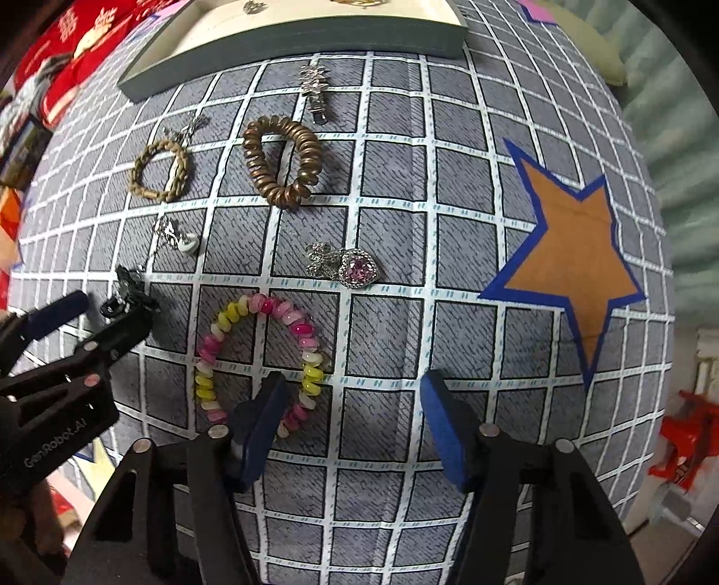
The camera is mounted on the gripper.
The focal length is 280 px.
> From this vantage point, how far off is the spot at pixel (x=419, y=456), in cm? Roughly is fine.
Approximately 13 centimeters
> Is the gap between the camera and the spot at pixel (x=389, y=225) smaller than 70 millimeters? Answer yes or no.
No
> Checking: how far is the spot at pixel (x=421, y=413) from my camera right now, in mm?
Approximately 127 millimeters
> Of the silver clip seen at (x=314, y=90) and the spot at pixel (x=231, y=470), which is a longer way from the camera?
The silver clip seen at (x=314, y=90)
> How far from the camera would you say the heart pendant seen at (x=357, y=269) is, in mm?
Approximately 131 millimeters
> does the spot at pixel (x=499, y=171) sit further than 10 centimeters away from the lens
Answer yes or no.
Yes
